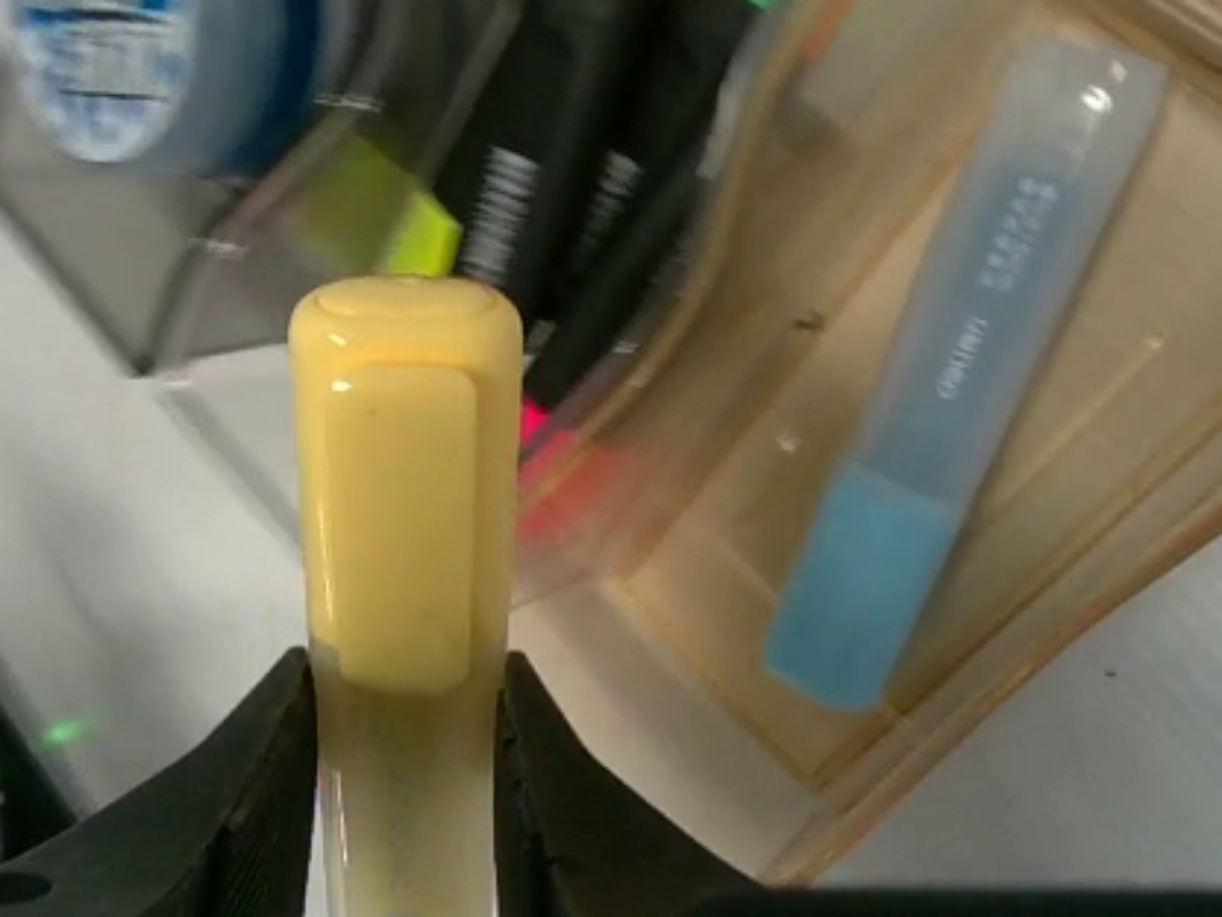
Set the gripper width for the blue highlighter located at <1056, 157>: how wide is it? 0.9 inches
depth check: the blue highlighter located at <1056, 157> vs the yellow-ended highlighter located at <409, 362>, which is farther the blue highlighter
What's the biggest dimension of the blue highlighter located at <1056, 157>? 4.7 inches
